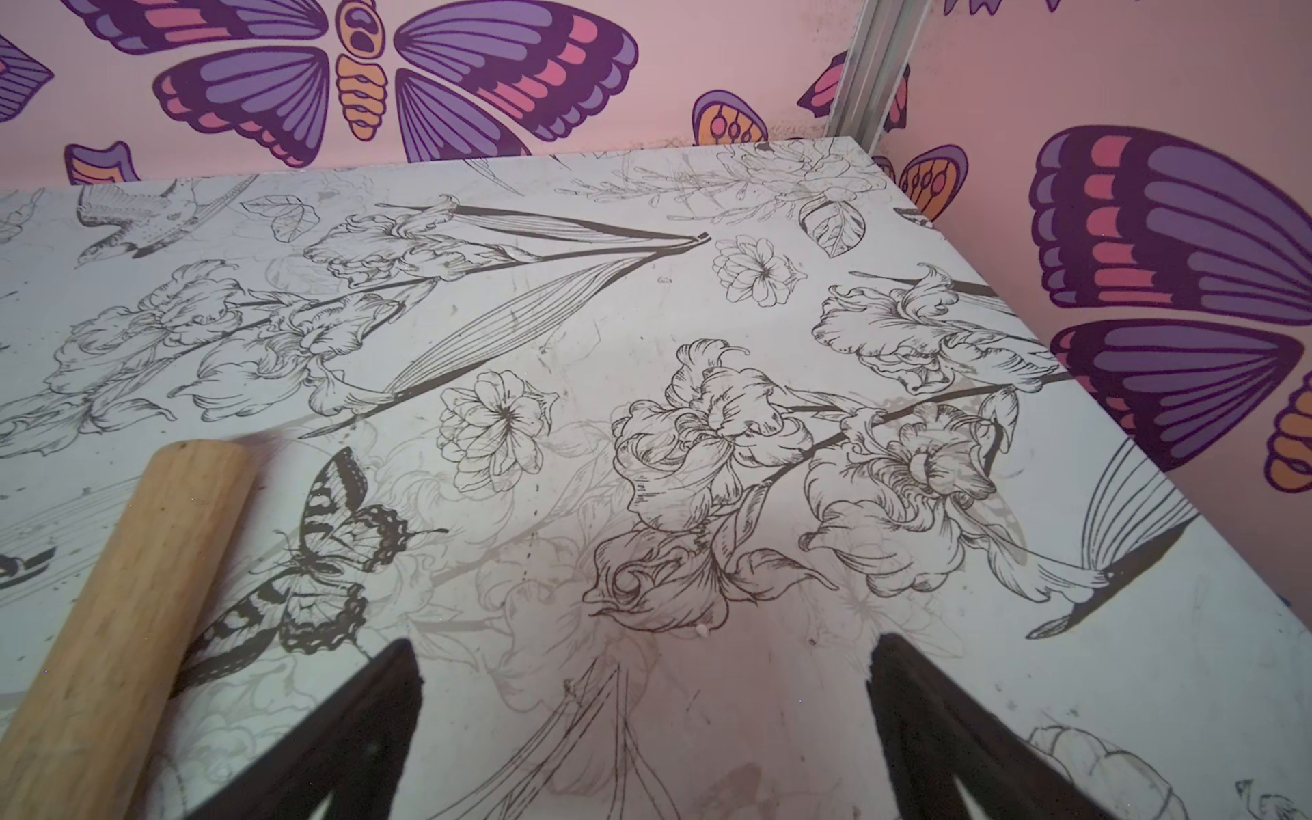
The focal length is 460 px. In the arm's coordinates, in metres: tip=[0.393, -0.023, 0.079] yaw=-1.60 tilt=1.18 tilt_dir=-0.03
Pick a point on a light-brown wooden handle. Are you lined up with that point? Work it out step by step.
Light-brown wooden handle: at (143, 588)
Where the gripper would land, going straight down: (643, 725)
Error right in the image ≈ -0.164 m
Error up in the image ≈ 0.029 m
Image right, in the arm's axes = (cos(yaw), sin(yaw)) = (cos(-1.60), sin(-1.60)) = (-0.029, -1.000)
Image up, in the arm's axes = (-sin(yaw), cos(yaw)) = (1.000, -0.029)
Move = error right * image right + error up * image up = -0.164 * (-0.029, -1.000) + 0.029 * (1.000, -0.029) = (0.034, 0.163) m
Target = tip + move = (0.393, -0.023) + (0.034, 0.163) = (0.427, 0.140) m
Distance to move = sqrt(0.034^2 + 0.163^2) = 0.167 m
Lined up (within 0.02 m)? 0.167 >= 0.02, so no
